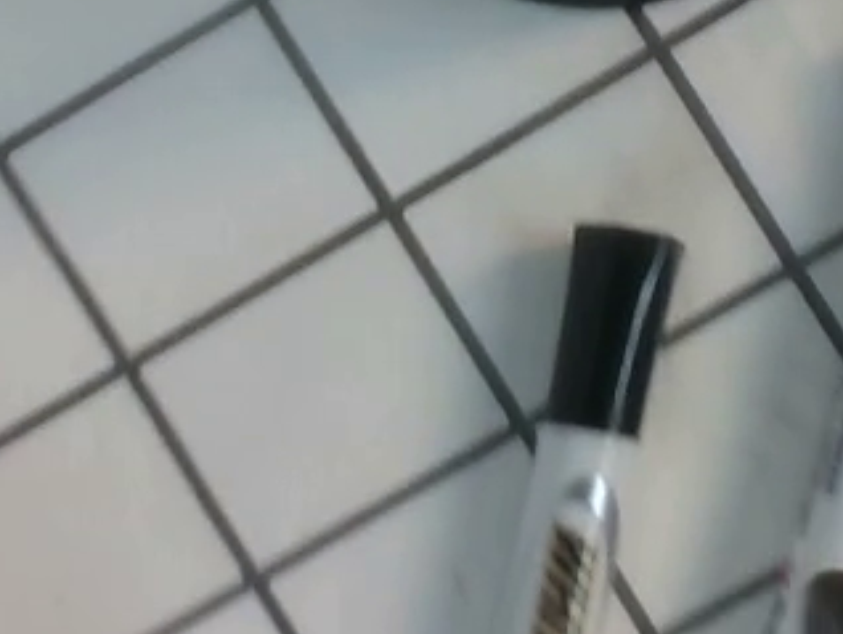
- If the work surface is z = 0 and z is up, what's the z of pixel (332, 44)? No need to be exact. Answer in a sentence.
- It's 0 centimetres up.
